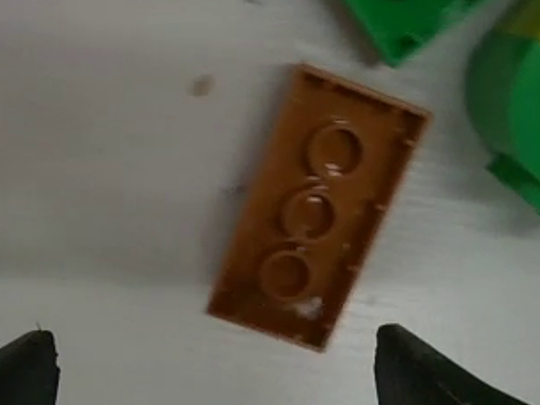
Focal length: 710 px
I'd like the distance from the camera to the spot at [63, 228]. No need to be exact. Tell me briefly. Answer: About 177 millimeters from the camera.
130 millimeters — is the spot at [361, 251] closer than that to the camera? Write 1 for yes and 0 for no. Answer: 0
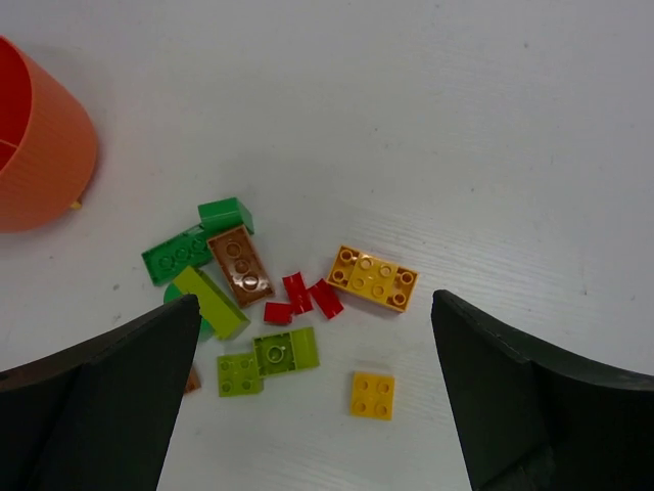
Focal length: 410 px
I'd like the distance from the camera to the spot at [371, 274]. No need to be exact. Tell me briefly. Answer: About 303 millimeters from the camera.
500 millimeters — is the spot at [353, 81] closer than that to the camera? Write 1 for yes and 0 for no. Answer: 1
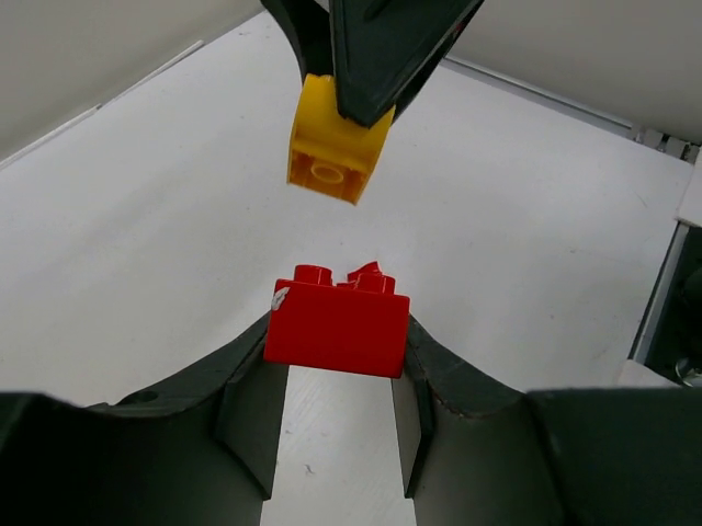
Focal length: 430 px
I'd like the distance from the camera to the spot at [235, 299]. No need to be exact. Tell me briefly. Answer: About 423 millimeters from the camera.
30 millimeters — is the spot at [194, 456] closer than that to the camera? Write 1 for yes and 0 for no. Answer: 0
